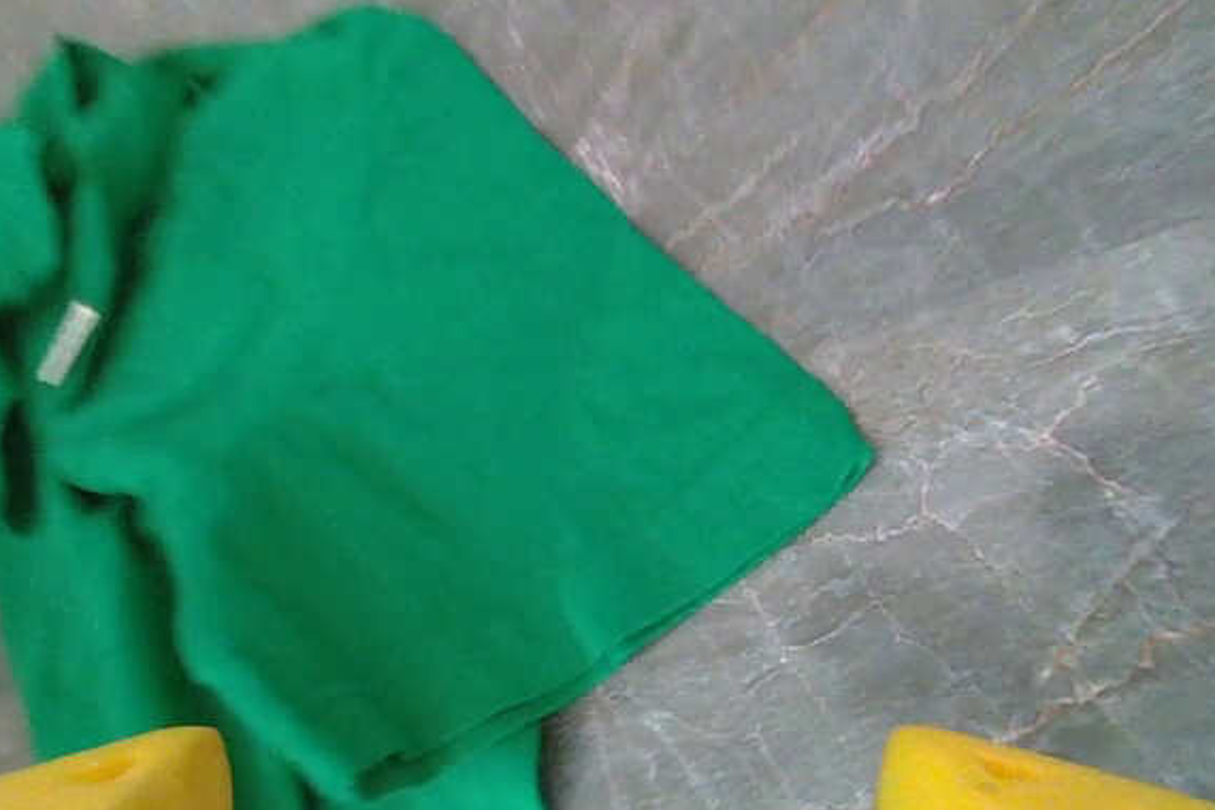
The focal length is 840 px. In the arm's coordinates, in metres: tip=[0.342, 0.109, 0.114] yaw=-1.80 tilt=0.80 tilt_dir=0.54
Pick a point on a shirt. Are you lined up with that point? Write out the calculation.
Shirt: at (393, 459)
Going straight down, the gripper lands at: (825, 653)
Gap right in the image ≈ -0.115 m
Gap up in the image ≈ 0.044 m
Image right, in the arm's axes = (cos(yaw), sin(yaw)) = (cos(-1.80), sin(-1.80)) = (-0.227, -0.974)
Image up, in the arm's axes = (-sin(yaw), cos(yaw)) = (0.974, -0.227)
Move = gap right × image right + gap up × image up = -0.115 × (-0.227, -0.974) + 0.044 × (0.974, -0.227) = (0.069, 0.102) m
Target = tip + move = (0.342, 0.109) + (0.069, 0.102) = (0.411, 0.211) m
Distance to move = √(0.069² + 0.102²) = 0.123 m
Lined up (within 0.02 m)? 0.123 ≥ 0.02, so no
